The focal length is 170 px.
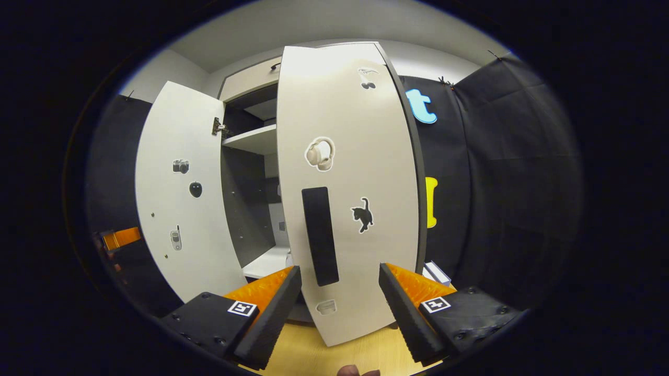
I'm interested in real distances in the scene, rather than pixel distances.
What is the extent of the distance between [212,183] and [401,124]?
478mm

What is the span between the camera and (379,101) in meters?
0.30

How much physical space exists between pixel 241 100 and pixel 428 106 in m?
0.99

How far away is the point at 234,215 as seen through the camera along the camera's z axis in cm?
43.6

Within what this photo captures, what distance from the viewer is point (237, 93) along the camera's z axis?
346 mm

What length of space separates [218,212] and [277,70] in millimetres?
476

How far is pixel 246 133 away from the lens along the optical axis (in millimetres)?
384

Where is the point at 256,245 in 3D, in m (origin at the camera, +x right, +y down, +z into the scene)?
(-0.286, 0.220, 0.530)

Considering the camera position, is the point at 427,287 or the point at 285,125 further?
the point at 285,125

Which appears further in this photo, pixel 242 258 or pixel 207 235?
pixel 242 258

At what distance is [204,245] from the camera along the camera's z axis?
28.7cm

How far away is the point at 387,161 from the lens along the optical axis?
0.30 metres

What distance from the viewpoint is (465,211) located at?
32.04 inches

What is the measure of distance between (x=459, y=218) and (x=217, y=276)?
3.895 feet

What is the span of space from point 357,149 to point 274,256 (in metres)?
0.52

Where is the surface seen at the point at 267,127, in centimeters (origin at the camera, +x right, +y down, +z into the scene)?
(-17.2, -18.7, 37.3)

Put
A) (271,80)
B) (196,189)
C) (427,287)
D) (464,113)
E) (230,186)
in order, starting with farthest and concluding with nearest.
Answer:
(464,113) → (230,186) → (271,80) → (196,189) → (427,287)

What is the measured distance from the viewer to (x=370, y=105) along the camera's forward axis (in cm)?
29.2

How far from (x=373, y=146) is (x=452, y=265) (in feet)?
3.71

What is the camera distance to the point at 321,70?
268mm

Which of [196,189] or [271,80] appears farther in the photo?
[271,80]

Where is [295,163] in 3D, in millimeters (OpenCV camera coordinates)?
(-66, -53, 266)

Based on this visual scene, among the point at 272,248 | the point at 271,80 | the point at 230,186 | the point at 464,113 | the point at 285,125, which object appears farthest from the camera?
the point at 464,113
